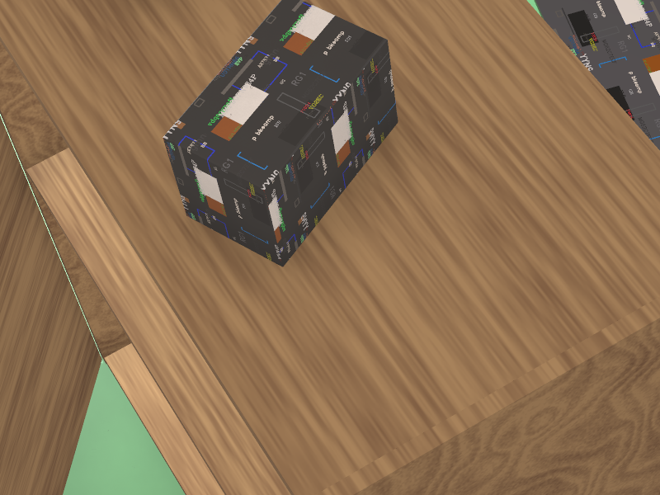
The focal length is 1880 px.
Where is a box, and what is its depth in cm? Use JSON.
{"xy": [283, 129], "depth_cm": 99.4}
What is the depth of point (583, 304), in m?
1.003
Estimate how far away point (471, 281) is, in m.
1.019
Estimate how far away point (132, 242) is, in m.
1.058
